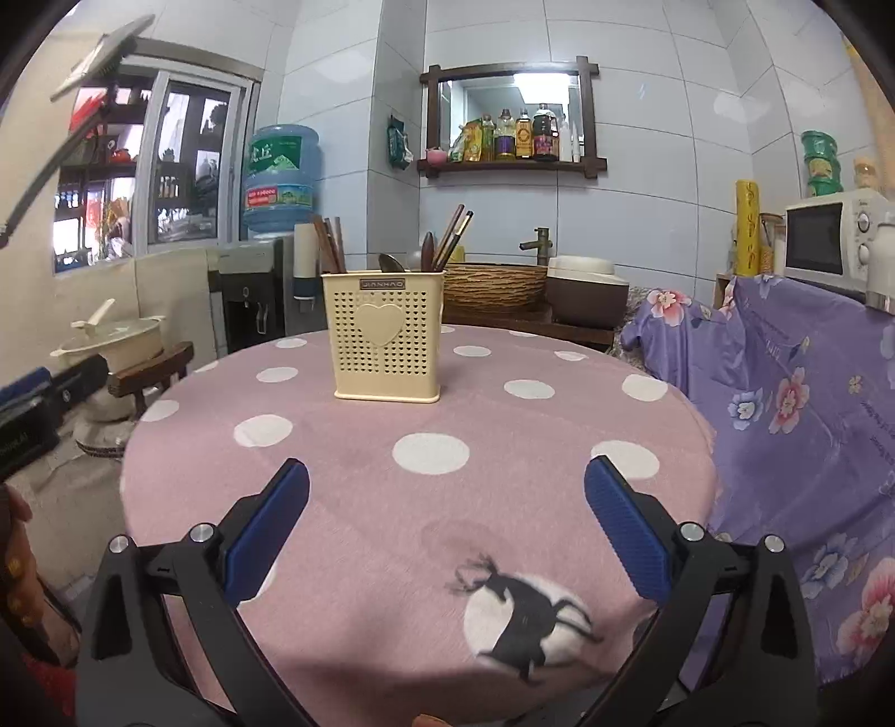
Of the cream utensil caddy and the printed deer, which one is farther from the camera?
1. the printed deer 2. the cream utensil caddy
-> 2
How wide does the cream utensil caddy measure?
1. 132 millimetres 2. 65 millimetres
-> 1
